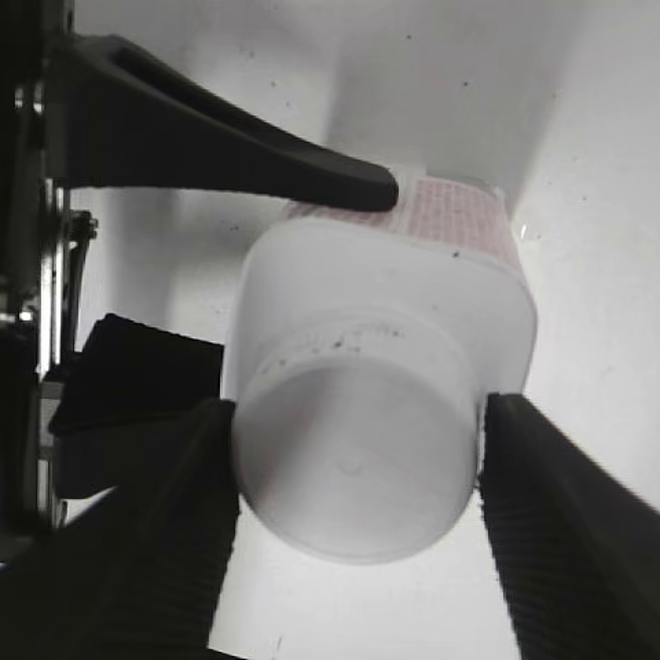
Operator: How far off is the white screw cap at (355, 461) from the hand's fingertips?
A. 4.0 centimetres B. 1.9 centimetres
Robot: B.
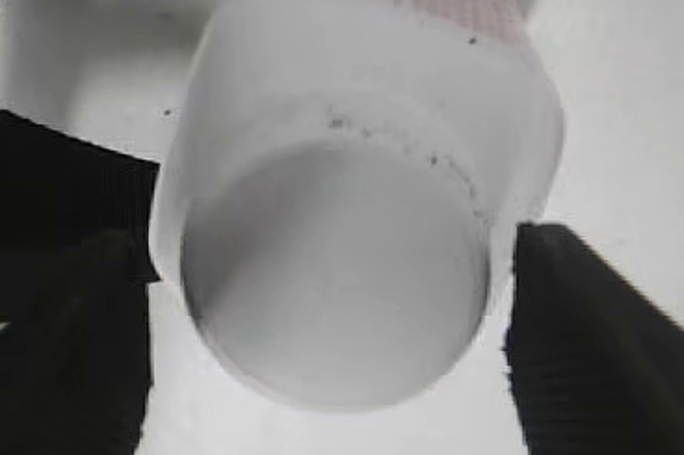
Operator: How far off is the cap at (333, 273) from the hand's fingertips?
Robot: 1.3 centimetres
